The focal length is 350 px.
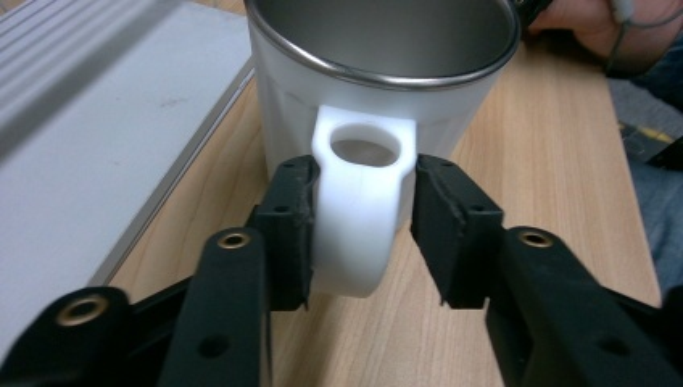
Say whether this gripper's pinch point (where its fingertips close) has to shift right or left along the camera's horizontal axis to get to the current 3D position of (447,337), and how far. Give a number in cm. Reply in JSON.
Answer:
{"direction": "right", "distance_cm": 3.6}

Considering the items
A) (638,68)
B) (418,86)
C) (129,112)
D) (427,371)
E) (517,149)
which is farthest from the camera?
(638,68)

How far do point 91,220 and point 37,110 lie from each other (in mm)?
78

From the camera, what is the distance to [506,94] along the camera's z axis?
0.26 metres

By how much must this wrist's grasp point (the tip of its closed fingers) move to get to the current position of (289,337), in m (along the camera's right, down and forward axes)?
(-0.032, 0.058, 0.034)

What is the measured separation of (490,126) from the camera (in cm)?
23.4

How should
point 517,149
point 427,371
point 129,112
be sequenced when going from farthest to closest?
point 517,149 → point 129,112 → point 427,371

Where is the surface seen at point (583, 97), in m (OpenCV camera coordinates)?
(0.184, -0.073, 0.264)

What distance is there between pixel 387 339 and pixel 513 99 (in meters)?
0.20

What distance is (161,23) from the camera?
231 millimetres

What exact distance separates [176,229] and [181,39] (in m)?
0.13

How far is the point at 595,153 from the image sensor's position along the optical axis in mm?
230

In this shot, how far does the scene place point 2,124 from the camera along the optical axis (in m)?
0.17

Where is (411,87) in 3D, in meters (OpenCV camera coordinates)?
(0.018, -0.028, 0.091)

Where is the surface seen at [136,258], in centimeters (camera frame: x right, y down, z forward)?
(-9.3, 2.9, 15.6)

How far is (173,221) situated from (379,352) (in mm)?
113

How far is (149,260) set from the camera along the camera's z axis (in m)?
0.16

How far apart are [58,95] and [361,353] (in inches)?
8.00

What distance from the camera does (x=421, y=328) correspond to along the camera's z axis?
15.4 cm

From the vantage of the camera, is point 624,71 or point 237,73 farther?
point 624,71

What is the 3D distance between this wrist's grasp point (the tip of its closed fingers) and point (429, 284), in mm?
75

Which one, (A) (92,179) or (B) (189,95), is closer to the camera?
(A) (92,179)

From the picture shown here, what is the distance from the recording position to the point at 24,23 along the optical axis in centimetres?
21.5

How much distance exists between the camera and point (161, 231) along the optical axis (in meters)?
0.17

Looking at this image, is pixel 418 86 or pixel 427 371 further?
pixel 427 371

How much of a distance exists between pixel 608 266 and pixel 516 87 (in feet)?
0.46

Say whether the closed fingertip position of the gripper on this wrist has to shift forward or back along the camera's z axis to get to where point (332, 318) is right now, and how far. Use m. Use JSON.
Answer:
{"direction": "forward", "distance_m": 0.041}
